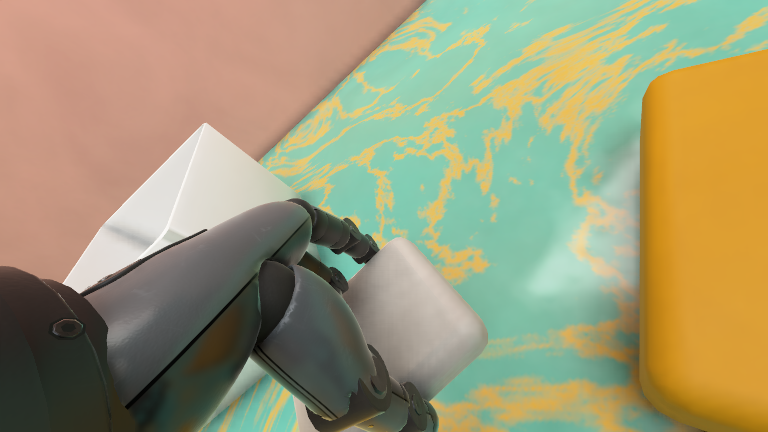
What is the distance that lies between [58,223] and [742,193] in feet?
4.674

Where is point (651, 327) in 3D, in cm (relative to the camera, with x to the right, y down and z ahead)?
(15.3, 6.4, 16.1)

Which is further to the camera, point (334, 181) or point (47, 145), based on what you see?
point (47, 145)

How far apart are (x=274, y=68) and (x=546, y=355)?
0.984 meters

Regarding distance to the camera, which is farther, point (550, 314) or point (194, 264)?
point (550, 314)

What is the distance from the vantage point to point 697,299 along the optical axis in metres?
0.151

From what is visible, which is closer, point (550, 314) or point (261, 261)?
point (261, 261)

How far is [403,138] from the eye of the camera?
0.563 metres

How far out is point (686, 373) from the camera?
0.460 ft

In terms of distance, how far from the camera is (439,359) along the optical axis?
0.437 feet

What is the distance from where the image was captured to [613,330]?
0.761ft

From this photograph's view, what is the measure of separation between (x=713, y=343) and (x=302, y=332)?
0.199 meters

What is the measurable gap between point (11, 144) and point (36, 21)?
33.3cm

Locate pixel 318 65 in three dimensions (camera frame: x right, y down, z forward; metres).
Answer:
(-0.214, -0.491, 0.917)

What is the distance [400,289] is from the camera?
0.537ft

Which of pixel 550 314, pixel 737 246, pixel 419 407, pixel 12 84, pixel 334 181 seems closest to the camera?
pixel 419 407

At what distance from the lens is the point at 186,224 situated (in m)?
0.282

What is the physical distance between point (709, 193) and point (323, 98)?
3.235ft

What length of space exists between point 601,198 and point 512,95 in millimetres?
238

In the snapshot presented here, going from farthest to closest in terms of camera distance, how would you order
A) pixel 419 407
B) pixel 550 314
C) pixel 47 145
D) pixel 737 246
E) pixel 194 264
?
pixel 47 145 > pixel 550 314 > pixel 737 246 > pixel 419 407 > pixel 194 264

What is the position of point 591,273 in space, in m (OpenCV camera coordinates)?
(0.193, 0.054, 0.262)

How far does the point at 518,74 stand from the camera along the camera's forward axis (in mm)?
472

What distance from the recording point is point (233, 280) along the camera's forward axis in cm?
6.8
